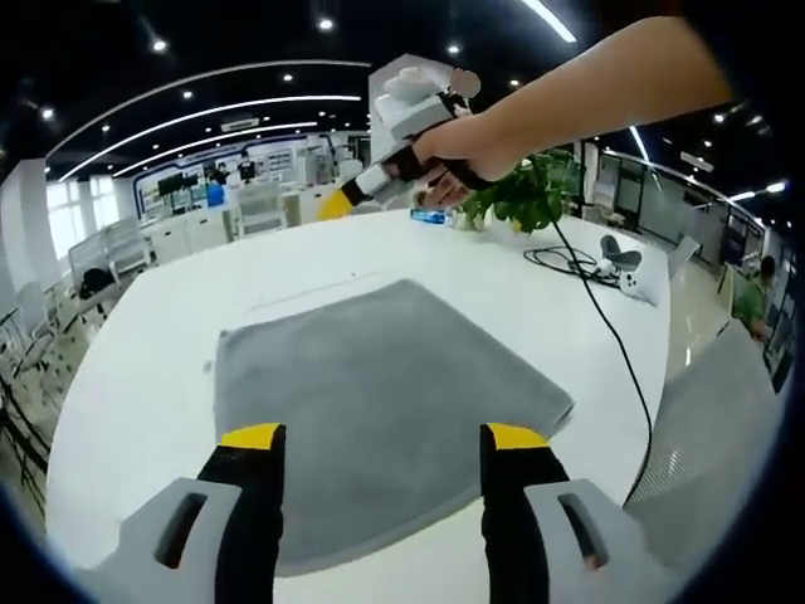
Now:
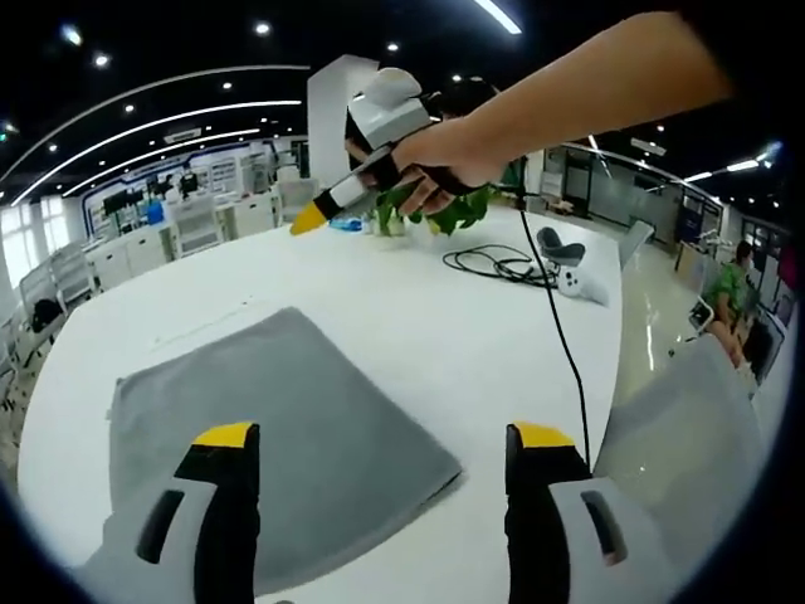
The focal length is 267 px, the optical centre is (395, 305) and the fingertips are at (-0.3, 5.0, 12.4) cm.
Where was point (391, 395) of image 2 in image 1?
[512, 352]
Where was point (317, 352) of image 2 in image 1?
[439, 316]
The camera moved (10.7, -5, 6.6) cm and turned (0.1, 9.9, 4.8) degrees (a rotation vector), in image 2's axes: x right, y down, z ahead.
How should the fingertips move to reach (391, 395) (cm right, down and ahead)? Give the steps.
In image 1: (512, 352)
Lens distortion: too large to triangulate
Depth ≈ 29.2 cm
Right of the camera ≈ -0.4 cm
Down from the camera ≈ 10.3 cm
Offset = (right, down, depth) - fingertips = (-0.4, 10.3, 29.2) - (-0.3, 5.0, 12.4) = (-0.1, 5.3, 16.8) cm
Would the fingertips close on that exact spot? no
